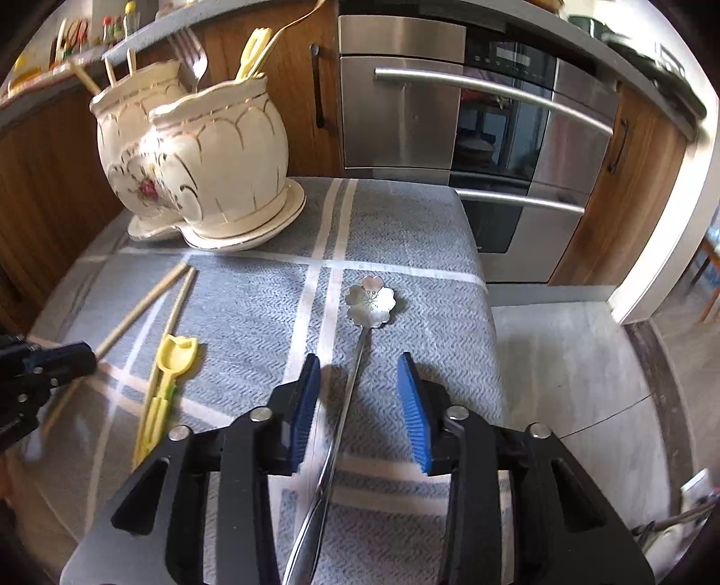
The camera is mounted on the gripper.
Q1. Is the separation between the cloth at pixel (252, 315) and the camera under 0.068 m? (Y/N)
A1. N

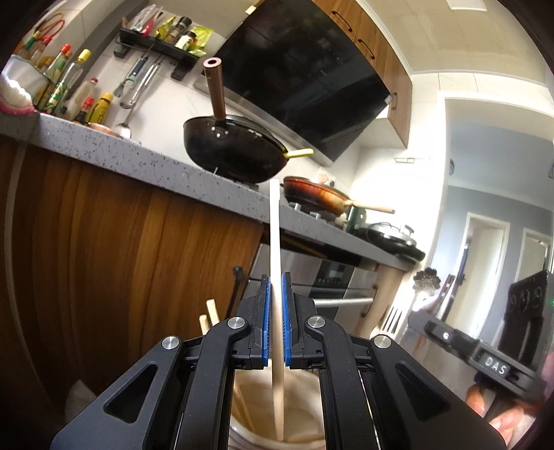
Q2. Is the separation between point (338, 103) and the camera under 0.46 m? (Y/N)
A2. N

